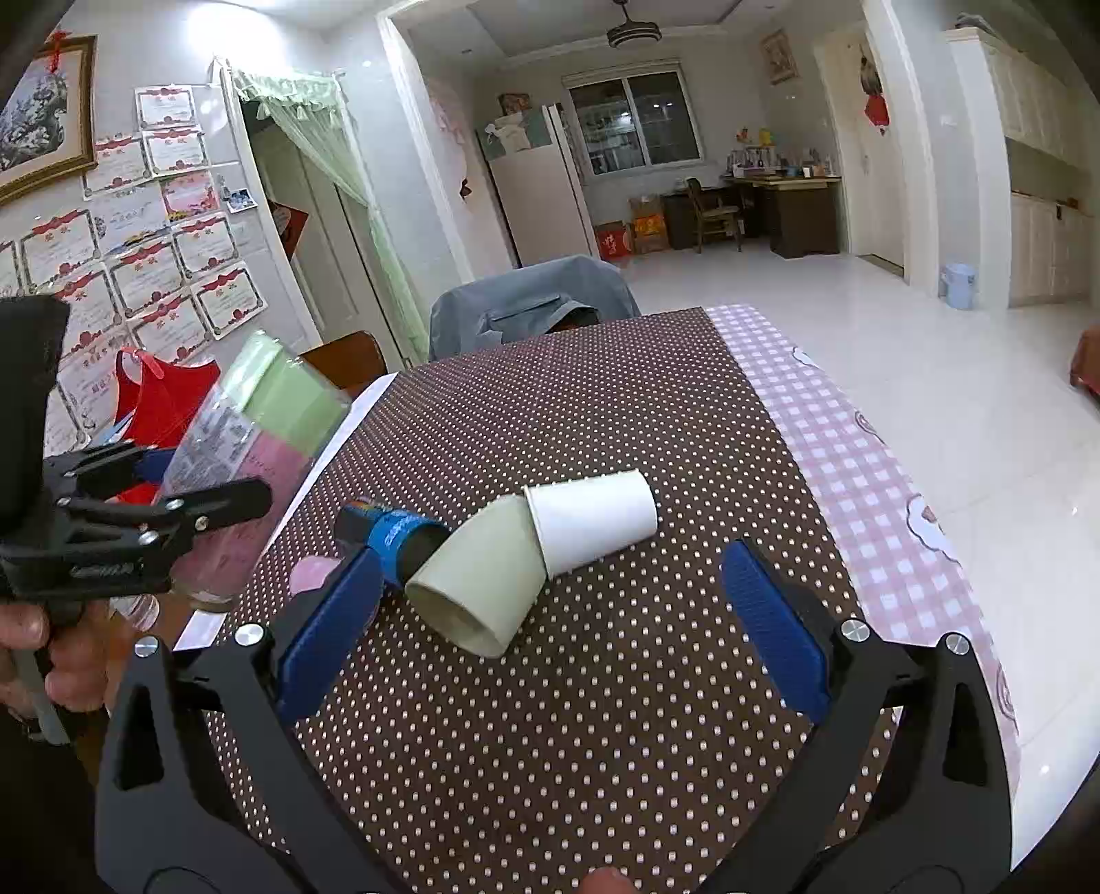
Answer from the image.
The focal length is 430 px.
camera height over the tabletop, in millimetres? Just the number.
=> 258
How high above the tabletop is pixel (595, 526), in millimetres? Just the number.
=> 44
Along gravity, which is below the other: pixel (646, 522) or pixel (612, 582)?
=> pixel (612, 582)
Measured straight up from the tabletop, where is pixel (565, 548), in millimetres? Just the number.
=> 42
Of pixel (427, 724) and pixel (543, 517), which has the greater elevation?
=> pixel (543, 517)
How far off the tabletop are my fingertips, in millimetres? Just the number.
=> 161
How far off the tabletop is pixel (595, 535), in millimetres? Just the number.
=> 39
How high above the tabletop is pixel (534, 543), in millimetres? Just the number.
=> 50
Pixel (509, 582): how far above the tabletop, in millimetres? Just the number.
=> 52
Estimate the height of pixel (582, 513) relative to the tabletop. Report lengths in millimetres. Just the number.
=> 54
